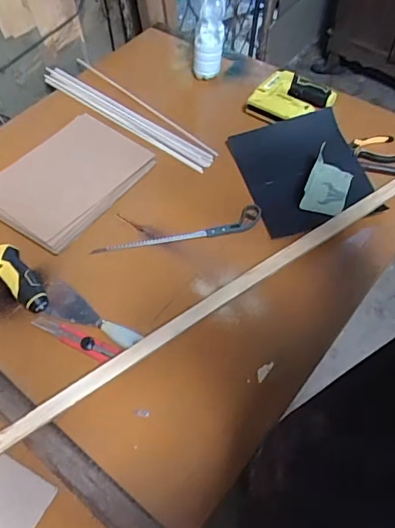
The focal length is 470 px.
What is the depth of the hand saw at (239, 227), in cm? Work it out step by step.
Endpoints: (91, 254), (257, 206)
Physical size ~ 32.2 cm
Size in pixels = sqrt((257 - 91)**2 + (254 - 206)**2) = 173 px
Distance from the camera = focal length * physical size / size in pixels = 470 * 32.2 / 173 = 87.5 cm
